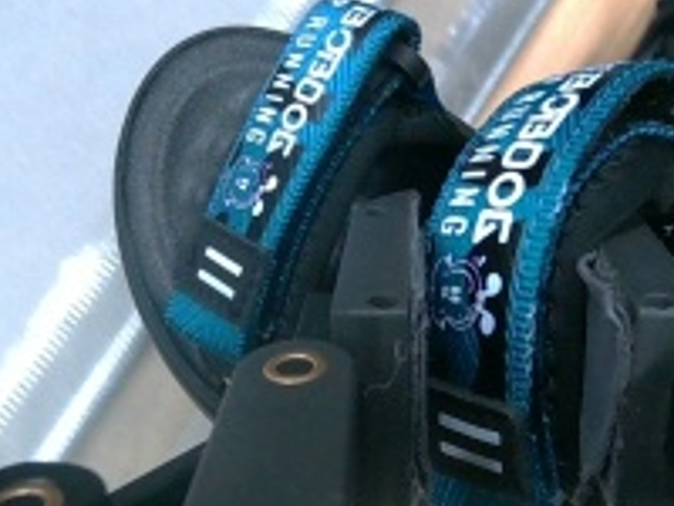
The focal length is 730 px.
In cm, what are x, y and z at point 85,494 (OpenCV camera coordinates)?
(-2.1, 2.1, 6.6)

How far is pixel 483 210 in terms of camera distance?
9.7 cm

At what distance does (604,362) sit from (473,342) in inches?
0.68

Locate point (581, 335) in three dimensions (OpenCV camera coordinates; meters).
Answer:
(0.032, 0.011, 0.092)

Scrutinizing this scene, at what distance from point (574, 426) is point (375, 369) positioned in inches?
1.17

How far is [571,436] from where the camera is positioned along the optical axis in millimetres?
93

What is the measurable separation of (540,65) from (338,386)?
37.5 centimetres

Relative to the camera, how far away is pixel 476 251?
96 millimetres

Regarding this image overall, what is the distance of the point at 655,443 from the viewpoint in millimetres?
81

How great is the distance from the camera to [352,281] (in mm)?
90

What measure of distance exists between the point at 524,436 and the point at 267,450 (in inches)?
1.51

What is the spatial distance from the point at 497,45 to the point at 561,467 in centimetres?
36.0

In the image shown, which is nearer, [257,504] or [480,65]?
[257,504]

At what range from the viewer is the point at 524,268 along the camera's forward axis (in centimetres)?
9.1

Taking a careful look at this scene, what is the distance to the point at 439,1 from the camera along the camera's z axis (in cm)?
43.1

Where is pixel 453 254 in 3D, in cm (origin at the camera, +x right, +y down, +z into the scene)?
(1.6, 0.0, 9.8)

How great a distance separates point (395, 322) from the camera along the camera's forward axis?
82 millimetres

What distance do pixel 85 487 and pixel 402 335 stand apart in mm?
35

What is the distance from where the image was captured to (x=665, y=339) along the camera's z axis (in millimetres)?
77
